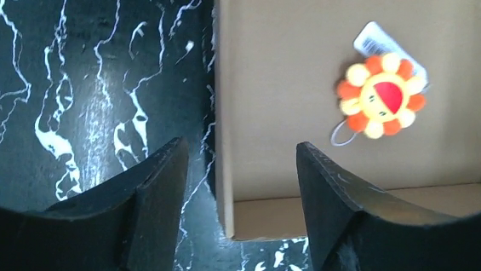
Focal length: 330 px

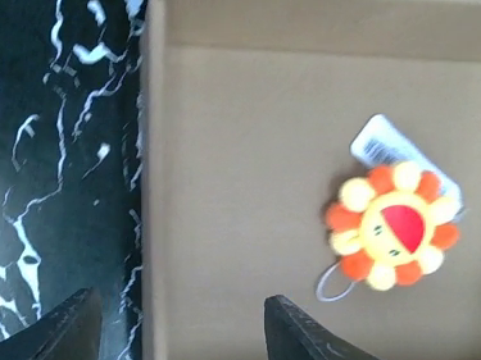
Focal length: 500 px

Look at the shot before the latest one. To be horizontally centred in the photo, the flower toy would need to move left.
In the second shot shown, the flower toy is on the right.
